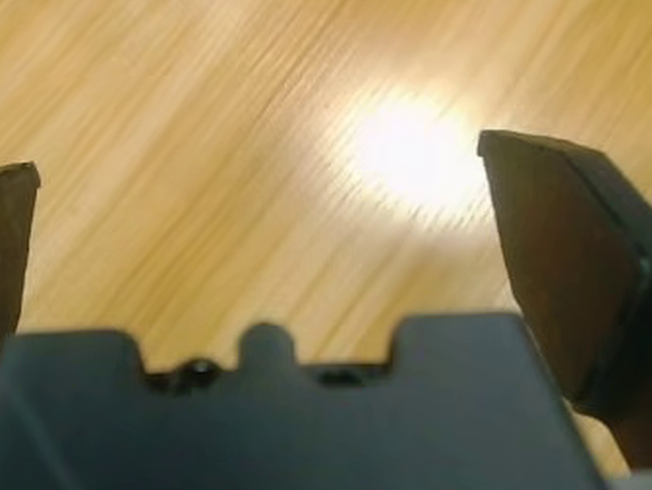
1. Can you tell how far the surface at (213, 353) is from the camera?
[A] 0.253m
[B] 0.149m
A
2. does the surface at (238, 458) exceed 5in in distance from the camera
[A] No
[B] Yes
A
